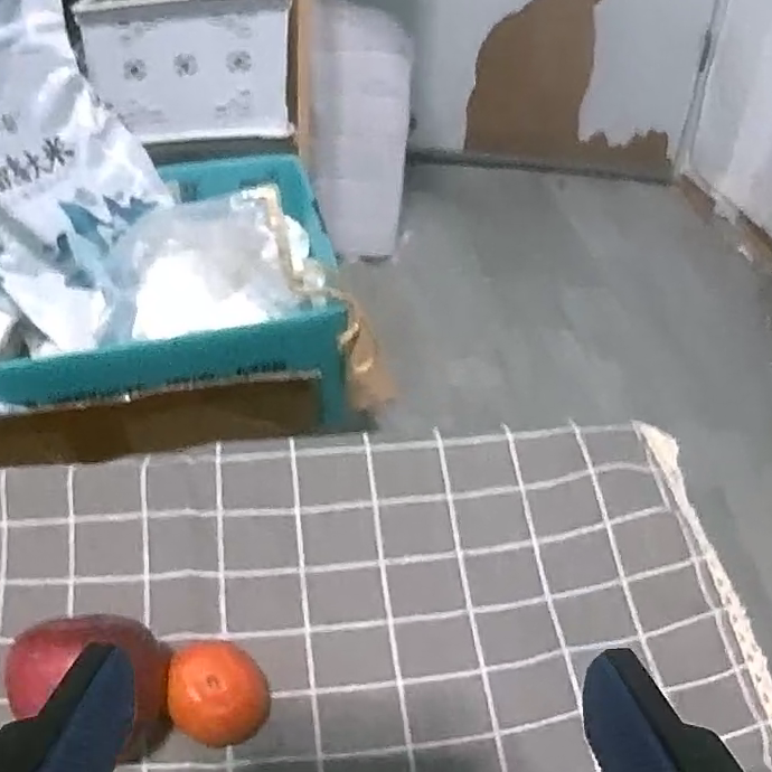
> How far is the red apple seen at (x=40, y=655) from where the picture was taken? A rough figure will do. Say it as you would aloud.
Twenty-five centimetres
> Is the breadth of the small orange seen at (x=215, y=680) smaller than 7 centimetres?
Yes
> i need the depth for the teal box seen at (x=302, y=341)
A rough figure will do. Say it as you would aloud.
Fifty-one centimetres
> Can you tell how far the small orange seen at (x=215, y=680) is from the camera? A rough figure will do. Say it as you would aloud.
Twenty-seven centimetres
